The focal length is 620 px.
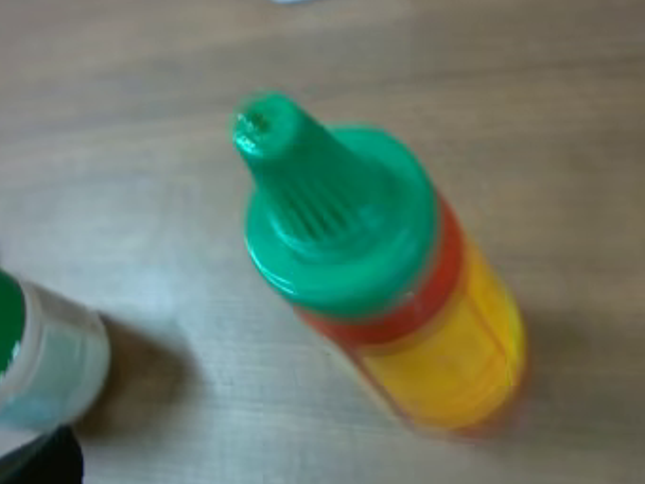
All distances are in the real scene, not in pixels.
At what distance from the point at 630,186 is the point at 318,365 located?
159 mm

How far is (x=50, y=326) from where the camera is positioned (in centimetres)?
28.2

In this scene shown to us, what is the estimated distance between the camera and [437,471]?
239mm

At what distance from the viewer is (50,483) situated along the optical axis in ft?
0.296

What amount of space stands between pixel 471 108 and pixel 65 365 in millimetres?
227

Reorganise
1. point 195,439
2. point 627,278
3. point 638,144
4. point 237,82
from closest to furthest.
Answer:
1. point 627,278
2. point 638,144
3. point 195,439
4. point 237,82

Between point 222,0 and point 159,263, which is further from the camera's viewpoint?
point 222,0

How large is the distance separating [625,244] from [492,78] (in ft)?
0.363

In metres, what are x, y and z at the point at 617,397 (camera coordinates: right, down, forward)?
(0.113, 0.060, 0.225)

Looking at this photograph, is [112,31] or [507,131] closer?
[507,131]

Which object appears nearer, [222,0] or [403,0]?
[403,0]

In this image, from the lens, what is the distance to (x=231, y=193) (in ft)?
1.108

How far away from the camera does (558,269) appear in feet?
0.831

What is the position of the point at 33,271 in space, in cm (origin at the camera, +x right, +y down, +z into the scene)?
(-16.5, 1.7, 36.9)

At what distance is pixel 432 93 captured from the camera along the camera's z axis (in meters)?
0.316

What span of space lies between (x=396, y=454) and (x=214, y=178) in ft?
0.592

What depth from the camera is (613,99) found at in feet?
0.905

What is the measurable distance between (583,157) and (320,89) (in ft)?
0.489

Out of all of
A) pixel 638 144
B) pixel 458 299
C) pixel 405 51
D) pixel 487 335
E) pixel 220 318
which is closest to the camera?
pixel 458 299

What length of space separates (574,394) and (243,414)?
144mm

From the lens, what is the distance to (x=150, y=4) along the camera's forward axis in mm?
436

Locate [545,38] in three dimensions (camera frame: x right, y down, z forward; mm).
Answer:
(115, -104, 304)

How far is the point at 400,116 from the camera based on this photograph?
0.318m
